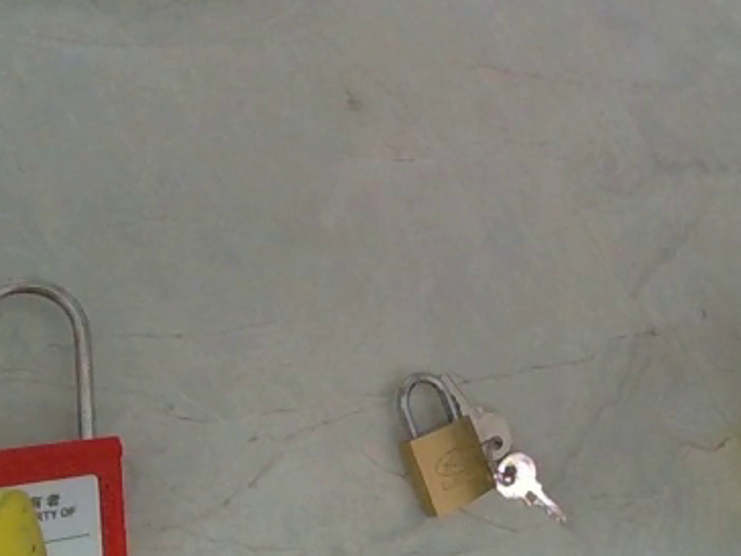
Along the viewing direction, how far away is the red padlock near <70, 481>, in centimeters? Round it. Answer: 18 cm
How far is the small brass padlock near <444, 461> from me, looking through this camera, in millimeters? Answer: 245 mm
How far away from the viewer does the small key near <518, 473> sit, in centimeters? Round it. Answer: 27 cm
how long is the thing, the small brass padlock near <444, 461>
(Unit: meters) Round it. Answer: 0.04 m
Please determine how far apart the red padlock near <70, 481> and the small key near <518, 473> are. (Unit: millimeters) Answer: 142 mm
